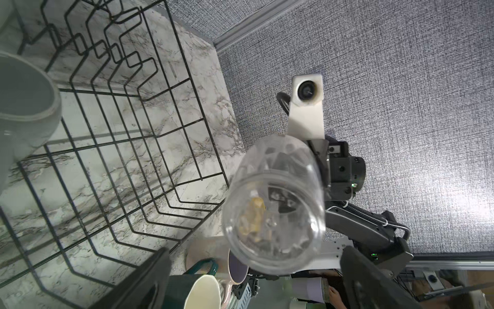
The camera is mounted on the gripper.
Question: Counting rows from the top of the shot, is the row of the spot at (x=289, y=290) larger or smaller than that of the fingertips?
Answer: larger

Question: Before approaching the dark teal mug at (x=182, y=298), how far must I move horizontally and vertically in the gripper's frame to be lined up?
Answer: left by 99mm, down by 188mm

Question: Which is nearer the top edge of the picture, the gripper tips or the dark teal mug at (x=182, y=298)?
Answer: the gripper tips

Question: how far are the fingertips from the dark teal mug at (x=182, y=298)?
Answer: 224mm

